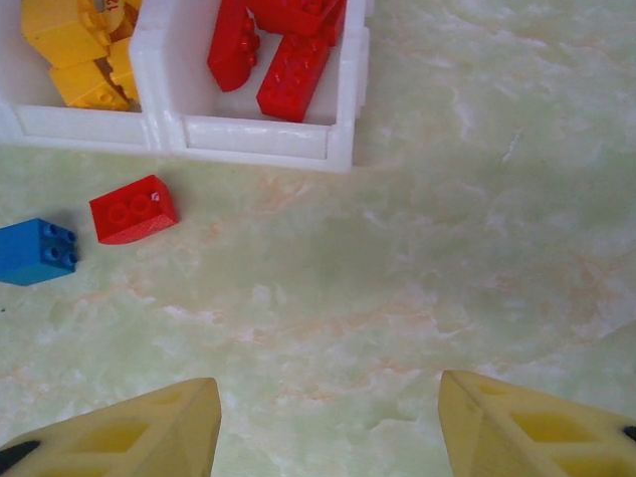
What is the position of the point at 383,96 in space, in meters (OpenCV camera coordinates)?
(0.048, -0.103, 0.284)

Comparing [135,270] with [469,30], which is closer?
[135,270]

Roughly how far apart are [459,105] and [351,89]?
0.105 meters

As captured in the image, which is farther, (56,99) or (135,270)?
(56,99)

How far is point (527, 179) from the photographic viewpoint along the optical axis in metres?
0.255

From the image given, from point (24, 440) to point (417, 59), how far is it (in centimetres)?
30.5

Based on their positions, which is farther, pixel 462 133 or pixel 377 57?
pixel 377 57

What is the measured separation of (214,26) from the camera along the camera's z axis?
0.276 meters

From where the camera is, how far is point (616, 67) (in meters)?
0.269

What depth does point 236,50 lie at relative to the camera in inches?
10.66

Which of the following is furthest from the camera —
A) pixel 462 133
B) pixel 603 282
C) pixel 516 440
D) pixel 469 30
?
pixel 469 30

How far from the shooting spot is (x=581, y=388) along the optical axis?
8.61 inches

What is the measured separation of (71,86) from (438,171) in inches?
10.37

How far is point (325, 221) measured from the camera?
26.4cm

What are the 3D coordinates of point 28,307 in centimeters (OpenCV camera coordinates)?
(-20.2, 4.8, 27.1)

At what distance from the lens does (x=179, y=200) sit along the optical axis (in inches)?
11.04

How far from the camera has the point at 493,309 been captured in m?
0.236

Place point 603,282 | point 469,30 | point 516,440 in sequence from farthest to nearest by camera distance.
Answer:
point 469,30 > point 603,282 > point 516,440

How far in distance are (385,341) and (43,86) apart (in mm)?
300

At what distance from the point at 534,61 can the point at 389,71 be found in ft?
0.339

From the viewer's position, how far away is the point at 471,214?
25.3 centimetres

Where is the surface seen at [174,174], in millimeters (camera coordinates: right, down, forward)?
(-105, -47, 287)

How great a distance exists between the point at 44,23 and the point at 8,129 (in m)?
0.075
